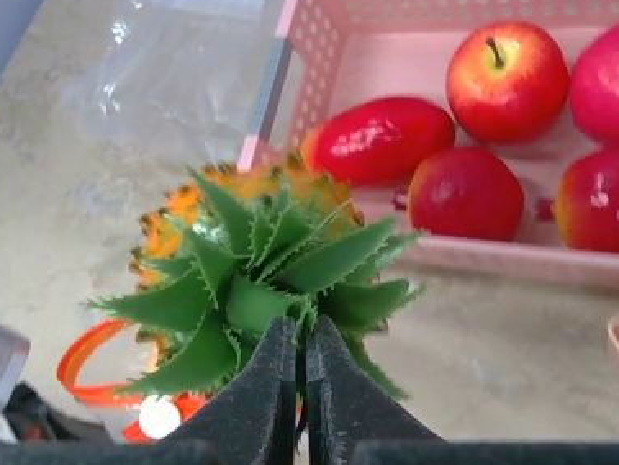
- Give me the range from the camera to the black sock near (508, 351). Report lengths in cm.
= Not in view
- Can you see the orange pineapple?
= Yep
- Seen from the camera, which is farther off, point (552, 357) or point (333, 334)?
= point (552, 357)
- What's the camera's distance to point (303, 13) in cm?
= 48.8
